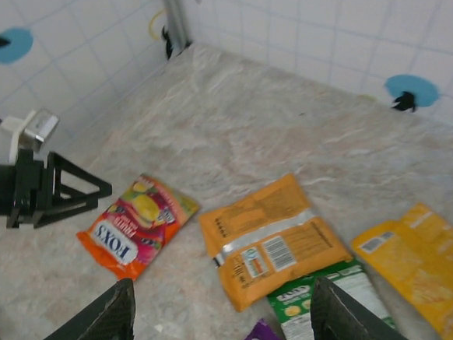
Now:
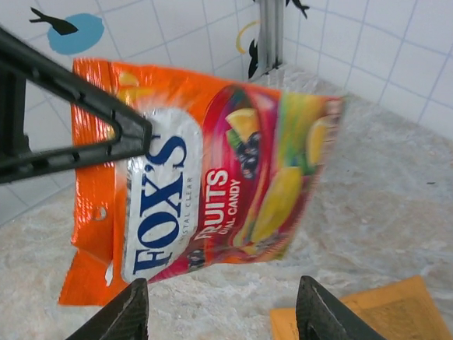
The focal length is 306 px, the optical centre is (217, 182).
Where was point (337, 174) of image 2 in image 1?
[238, 121]
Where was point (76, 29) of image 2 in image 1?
[10, 42]
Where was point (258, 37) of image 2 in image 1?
[167, 24]
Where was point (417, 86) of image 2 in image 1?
[287, 46]
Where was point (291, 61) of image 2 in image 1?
[198, 40]
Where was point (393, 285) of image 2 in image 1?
[275, 182]
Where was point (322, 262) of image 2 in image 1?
[232, 181]
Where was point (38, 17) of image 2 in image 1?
out of view
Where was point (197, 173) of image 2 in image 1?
moved
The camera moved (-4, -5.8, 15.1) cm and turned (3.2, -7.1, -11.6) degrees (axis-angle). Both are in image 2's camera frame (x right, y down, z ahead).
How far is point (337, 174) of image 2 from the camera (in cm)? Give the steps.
Match in image 1: (238, 121)
Lens distortion: small
Without the rotation = (238, 121) rotated by (-3.2, 7.1, 11.6) degrees = (286, 147)
Disparity in x = 286 - 337 = -51 px
Pixels from centre = 286 - 217 = 69 px
Depth = (focal length × move right - pixels from centre × move ahead) / disparity = (306 × (-4) - 69 × 15.1) / (-51) = (-1224 - 1041.9) / (-51) = -2265.9 / (-51) = 44.4 cm
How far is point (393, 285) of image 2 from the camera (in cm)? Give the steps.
Match in image 1: (275, 182)
Lens distortion: small
Without the rotation = (275, 182) rotated by (-3.2, 7.1, 11.6) degrees = (312, 215)
Disparity in x = 312 - 393 = -81 px
Pixels from centre = 312 - 217 = 95 px
Depth = (focal length × move right - pixels from centre × move ahead) / disparity = (306 × (-4) - 95 × 15.1) / (-81) = (-1224 - 1434.5) / (-81) = -2658.5 / (-81) = 32.8 cm
